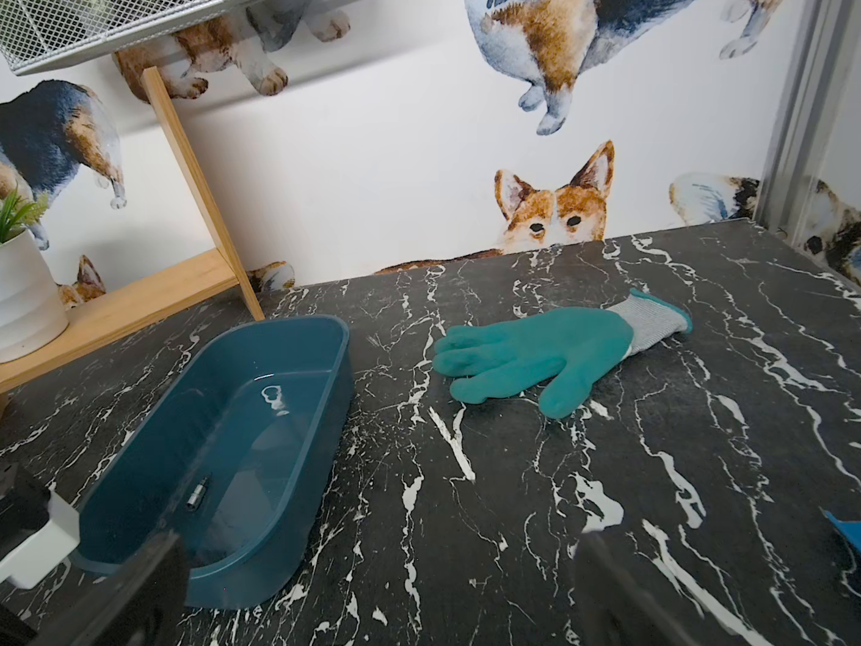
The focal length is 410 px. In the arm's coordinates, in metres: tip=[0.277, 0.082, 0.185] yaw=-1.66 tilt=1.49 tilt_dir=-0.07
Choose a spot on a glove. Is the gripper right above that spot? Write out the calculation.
Glove: pixel (543, 359)
Where the gripper would land: below the picture
Error right in the picture ≈ 0.107 m
Error up in the picture ≈ 0.240 m
Picture right, in the arm's axes = (cos(yaw), sin(yaw)) = (cos(-1.66), sin(-1.66)) = (-0.089, -0.996)
Picture up, in the arm's axes = (-sin(yaw), cos(yaw)) = (0.996, -0.089)
Move = error right × picture right + error up × picture up = 0.107 × (-0.089, -0.996) + 0.240 × (0.996, -0.089) = (0.230, -0.128) m
Target = tip + move = (0.277, 0.082) + (0.230, -0.128) = (0.507, -0.046) m
Length of the move = √(0.230² + (-0.128)²) = 0.263 m
Lined up (within 0.02 m)? 0.263 ≥ 0.02, so no
